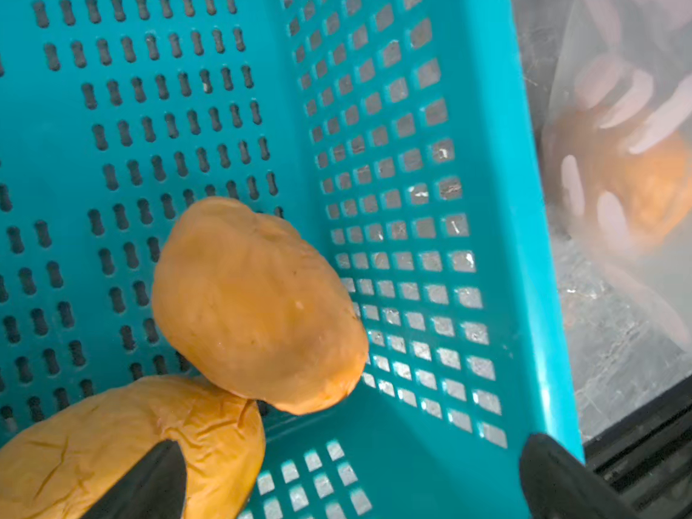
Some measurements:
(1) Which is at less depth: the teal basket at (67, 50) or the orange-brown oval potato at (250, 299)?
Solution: orange-brown oval potato
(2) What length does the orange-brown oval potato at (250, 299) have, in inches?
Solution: 3.1
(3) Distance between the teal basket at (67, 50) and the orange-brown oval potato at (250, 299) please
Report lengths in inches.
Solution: 4.7
